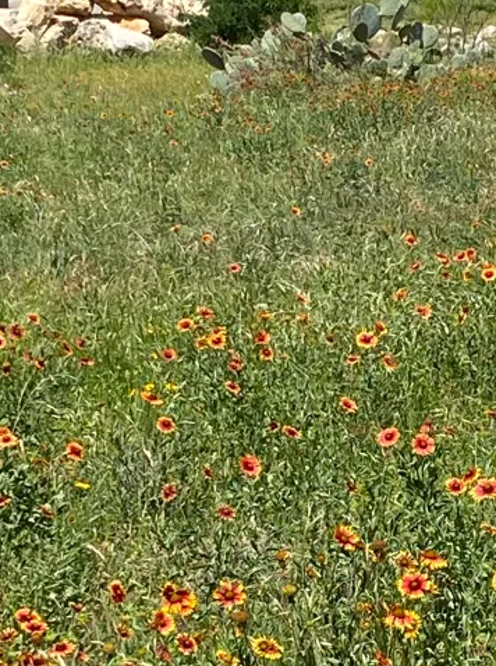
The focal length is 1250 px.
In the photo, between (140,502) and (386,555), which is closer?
(386,555)

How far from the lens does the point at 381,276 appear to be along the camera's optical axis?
586 centimetres

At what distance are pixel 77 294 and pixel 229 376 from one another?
1.70m

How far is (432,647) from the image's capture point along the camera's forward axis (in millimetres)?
2958

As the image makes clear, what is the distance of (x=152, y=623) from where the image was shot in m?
2.82

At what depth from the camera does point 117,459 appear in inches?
165

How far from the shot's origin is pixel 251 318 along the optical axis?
530 centimetres

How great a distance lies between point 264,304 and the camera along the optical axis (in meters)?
5.52

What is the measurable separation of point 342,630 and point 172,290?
3.17 m

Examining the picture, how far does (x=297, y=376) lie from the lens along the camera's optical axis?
15.0 feet

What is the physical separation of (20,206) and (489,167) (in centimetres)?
284

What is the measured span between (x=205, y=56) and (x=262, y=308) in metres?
8.76

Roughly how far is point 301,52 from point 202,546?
901 cm

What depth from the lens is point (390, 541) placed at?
3454 millimetres

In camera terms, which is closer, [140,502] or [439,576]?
[439,576]

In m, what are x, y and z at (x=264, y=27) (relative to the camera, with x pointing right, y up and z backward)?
(0.22, 3.97, -16.75)

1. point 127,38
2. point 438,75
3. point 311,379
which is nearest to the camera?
point 311,379

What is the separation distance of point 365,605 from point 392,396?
1.59 meters

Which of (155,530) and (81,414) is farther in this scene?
(81,414)

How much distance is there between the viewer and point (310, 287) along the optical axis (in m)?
5.91

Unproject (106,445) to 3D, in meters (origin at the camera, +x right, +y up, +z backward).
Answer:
(-0.50, -0.39, -4.40)

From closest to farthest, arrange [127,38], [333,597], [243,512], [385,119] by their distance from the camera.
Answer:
1. [333,597]
2. [243,512]
3. [385,119]
4. [127,38]

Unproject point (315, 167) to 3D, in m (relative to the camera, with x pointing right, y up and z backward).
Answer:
(0.43, 1.03, -7.94)
